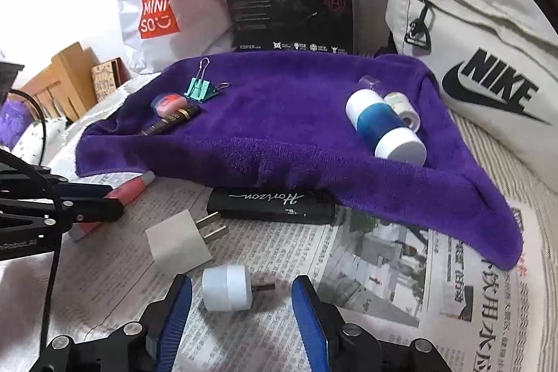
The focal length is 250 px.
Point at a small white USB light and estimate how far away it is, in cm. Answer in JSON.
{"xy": [226, 288], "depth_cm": 11.1}
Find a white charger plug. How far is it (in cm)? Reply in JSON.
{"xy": [177, 243], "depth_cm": 12.9}
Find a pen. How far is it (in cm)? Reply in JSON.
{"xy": [132, 189], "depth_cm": 18.8}
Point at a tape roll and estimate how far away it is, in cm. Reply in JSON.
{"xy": [406, 110], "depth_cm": 15.9}
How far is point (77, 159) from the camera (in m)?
0.229
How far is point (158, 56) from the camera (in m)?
0.382
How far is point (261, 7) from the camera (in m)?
0.303
